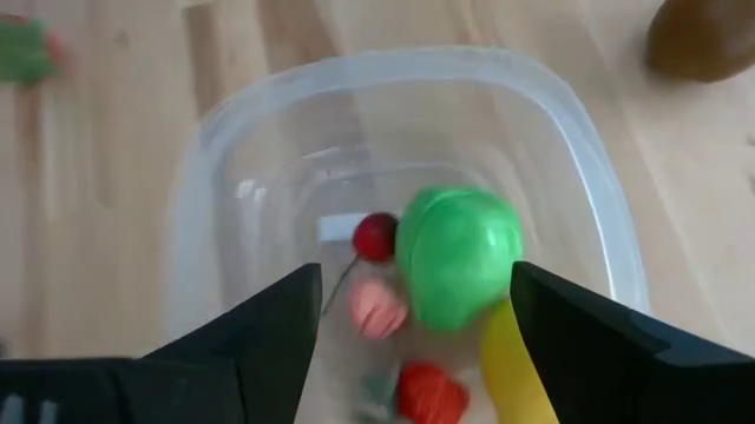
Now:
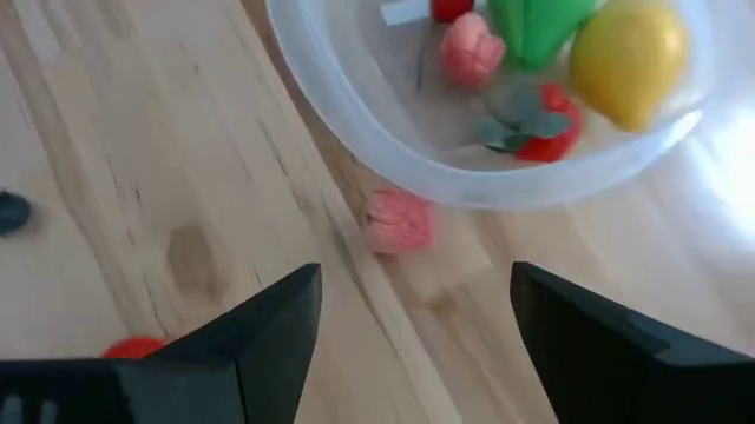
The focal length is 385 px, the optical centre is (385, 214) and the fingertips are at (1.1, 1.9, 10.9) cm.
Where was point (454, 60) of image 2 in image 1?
[352, 317]
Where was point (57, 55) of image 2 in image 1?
[58, 219]
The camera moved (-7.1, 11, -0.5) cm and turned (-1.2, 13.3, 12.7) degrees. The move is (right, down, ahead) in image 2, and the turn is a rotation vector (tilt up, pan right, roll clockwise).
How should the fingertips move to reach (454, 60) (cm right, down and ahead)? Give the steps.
Match in image 1: (352, 317)
Lens distortion: small
Without the rotation = (352, 317) rotated by (1.2, -13.3, -12.7) degrees = (284, 327)
Parallax in y = 327 - 60 = 267 px
Pixels from centre = 327 - 214 = 113 px
Depth = (focal length · move down - pixels from centre · move ahead) / parallax = (385 · 11 - 113 · (-0.5)) / 267 = (4235 - (-56.5)) / 267 = 4291.5 / 267 = 16.1 cm
Right of the camera = (x - centre x) · depth / focal length = (454 - 385) · 16.1 / 385 = 2.9 cm
Down from the camera = (y - centre y) · depth / focal length = (60 - 214) · 16.1 / 385 = -6.4 cm
Offset = (right, down, depth) - fingertips = (2.9, -6.4, 16.1) - (1.1, 1.9, 10.9) = (1.8, -8.3, 5.2) cm
Would closing now pinch that exact spot? no
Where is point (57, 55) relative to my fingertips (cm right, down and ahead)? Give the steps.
Match in image 1: (58, 219)
Lens distortion: small
Without the rotation = (58, 219) rotated by (1.2, -13.3, -12.7) degrees = (-124, 315)
Parallax in y = 315 - 55 = 260 px
Pixels from centre = 315 - 214 = 101 px
Depth = (focal length · move down - pixels from centre · move ahead) / parallax = (385 · 11 - 101 · (-0.5)) / 260 = (4235 - (-50.5)) / 260 = 4285.5 / 260 = 16.5 cm
Right of the camera ≈ -14.3 cm
Down from the camera ≈ -6.9 cm
Offset = (right, down, depth) - fingertips = (-14.3, -6.9, 16.5) - (1.1, 1.9, 10.9) = (-15.4, -8.8, 5.6) cm
Would closing now pinch that exact spot? no
